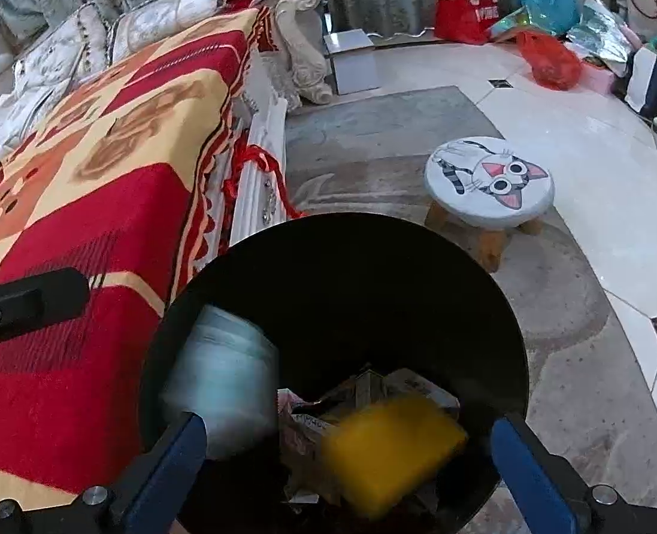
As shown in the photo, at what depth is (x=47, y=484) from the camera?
13.8cm

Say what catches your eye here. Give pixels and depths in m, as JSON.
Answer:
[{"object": "black round trash bin", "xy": [317, 250], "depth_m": 0.241}, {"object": "teal tissue pack", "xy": [224, 376], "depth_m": 0.213}, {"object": "yellow sponge", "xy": [391, 451], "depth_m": 0.222}, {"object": "white cat-face stool", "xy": [490, 181], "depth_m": 0.657}]

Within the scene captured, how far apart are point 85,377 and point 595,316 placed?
2.674 ft

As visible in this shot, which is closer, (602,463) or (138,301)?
(138,301)

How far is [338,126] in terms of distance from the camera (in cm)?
119.0

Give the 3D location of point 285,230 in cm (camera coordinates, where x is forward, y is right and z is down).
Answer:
(23.2, -2.7, -2.3)

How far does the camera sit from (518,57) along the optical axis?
1.42 m

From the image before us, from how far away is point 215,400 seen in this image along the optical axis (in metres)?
0.20

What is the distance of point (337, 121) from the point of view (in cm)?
120.8

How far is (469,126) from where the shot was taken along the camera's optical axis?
1070 mm

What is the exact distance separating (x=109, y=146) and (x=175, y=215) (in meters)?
0.20

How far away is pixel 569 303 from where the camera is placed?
64.2cm

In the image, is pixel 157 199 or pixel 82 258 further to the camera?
pixel 157 199

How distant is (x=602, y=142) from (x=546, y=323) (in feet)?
2.63

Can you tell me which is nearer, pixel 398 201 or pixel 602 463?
pixel 602 463

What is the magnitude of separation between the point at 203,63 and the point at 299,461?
56.5 cm

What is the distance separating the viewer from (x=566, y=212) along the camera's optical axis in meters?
0.79

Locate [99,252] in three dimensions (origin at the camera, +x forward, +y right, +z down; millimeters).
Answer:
(247, -176, -17)
